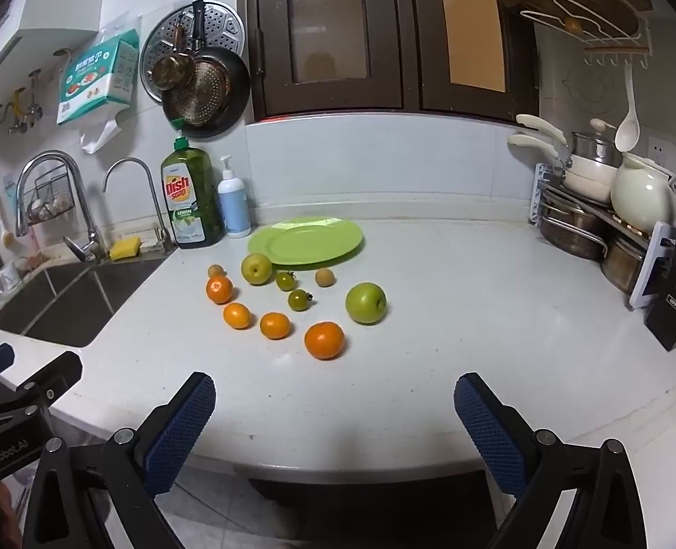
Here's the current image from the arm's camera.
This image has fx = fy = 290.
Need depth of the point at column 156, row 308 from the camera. About 0.410m.
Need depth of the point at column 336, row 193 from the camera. About 0.674m.
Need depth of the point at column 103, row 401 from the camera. About 0.242m.
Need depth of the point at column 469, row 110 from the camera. About 0.607m.
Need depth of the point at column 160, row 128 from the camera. About 0.575m.
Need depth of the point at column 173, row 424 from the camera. About 0.071m.
